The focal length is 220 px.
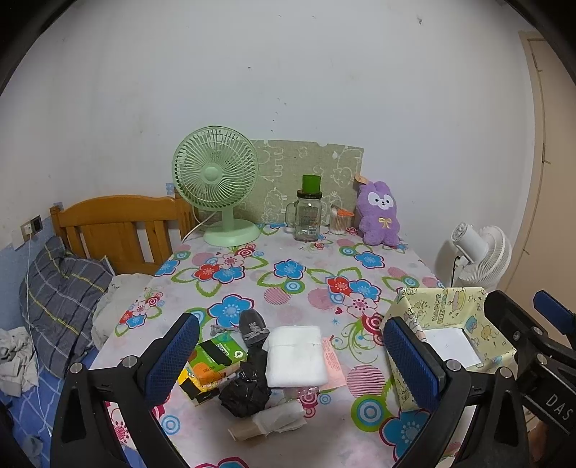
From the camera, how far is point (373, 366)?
27.9 cm

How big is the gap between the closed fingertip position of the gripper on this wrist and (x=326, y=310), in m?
0.278

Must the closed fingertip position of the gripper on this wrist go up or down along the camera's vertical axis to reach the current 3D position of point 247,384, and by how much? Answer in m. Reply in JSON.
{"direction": "down", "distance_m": 0.121}

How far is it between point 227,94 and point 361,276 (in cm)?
67.0

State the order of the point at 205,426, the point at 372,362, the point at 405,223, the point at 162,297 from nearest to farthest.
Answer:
the point at 205,426 < the point at 372,362 < the point at 162,297 < the point at 405,223

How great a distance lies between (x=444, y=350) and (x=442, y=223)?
684 mm

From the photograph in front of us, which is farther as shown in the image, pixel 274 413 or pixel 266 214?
pixel 266 214

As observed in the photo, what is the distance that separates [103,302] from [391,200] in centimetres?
105.8

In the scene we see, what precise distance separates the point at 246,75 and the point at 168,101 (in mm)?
283

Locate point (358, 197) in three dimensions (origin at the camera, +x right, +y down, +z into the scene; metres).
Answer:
(0.219, -0.176, 0.683)

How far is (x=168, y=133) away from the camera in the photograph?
0.598 meters

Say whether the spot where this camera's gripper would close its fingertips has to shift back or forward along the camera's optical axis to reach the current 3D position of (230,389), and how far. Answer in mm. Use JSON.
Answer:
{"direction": "forward", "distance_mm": 92}

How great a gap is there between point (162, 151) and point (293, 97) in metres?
0.478

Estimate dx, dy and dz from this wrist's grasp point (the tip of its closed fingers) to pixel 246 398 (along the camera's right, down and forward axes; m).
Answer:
(-0.050, 0.134, 0.081)

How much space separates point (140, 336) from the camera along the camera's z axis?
0.971 feet

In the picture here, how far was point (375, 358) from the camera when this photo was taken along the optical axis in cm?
29.3

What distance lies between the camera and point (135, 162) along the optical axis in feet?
2.063

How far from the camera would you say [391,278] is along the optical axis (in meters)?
0.487

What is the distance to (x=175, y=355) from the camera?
79mm

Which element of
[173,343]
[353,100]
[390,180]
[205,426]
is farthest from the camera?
[390,180]

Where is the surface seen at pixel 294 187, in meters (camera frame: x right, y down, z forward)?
(0.014, -0.212, 0.714)

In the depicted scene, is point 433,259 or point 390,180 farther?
point 433,259

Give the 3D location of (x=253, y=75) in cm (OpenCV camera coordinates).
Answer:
(-11.5, -55.5, 52.8)

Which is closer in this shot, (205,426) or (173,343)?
(173,343)

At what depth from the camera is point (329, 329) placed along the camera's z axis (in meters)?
0.351

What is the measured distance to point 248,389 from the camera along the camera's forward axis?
8.63 inches

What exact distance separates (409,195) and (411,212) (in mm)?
71
